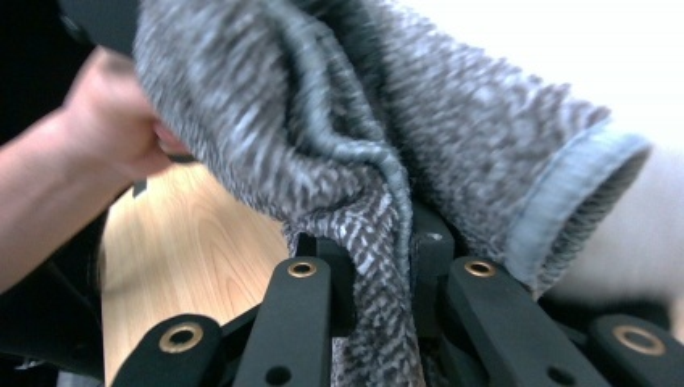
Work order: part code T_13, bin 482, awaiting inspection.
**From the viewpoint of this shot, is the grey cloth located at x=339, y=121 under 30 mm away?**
No.

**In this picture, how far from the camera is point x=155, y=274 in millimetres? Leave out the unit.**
323

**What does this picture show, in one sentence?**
A black gripper holds a fuzzy grey cloth above a light wood-grain surface while a person's hand reaches in from the left.

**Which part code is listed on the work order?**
T_13

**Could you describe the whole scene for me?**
A fuzzy grey cloth with a smooth pale blue-grey edge hangs between the black jaws of a gripper, which have brass-coloured rings at their joints. On the left, a person's bare forearm and hand reach in, a little blurred. Behind them are a light wood-grain surface, a dark area on the left and a bright white area on the right.

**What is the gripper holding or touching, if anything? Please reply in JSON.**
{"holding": "fuzzy grey cloth"}

